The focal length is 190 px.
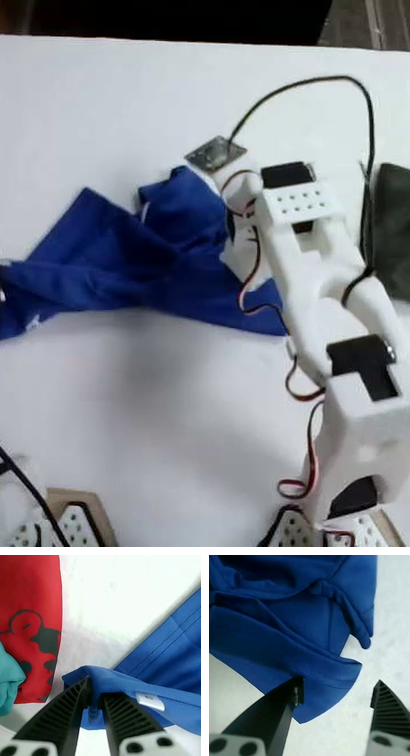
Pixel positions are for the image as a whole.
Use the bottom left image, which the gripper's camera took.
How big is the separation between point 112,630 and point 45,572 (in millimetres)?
72

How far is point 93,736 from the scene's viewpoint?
0.175m

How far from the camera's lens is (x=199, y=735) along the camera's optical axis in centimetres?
17.5

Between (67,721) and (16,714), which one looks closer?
(67,721)

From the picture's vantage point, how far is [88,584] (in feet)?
0.548

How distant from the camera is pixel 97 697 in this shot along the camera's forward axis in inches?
4.62

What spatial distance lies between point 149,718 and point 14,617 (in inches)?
4.80

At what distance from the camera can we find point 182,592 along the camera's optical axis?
0.554ft

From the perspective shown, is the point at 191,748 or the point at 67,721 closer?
the point at 67,721

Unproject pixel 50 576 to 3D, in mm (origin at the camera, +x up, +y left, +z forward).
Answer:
(63, 40, 151)

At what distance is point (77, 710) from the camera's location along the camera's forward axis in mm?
101

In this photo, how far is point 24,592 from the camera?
0.488 ft

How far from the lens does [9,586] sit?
0.149m

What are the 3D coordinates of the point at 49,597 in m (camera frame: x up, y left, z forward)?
(0.046, 0.041, 0.151)

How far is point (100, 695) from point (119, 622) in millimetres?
78

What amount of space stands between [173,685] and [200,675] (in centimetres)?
2.5
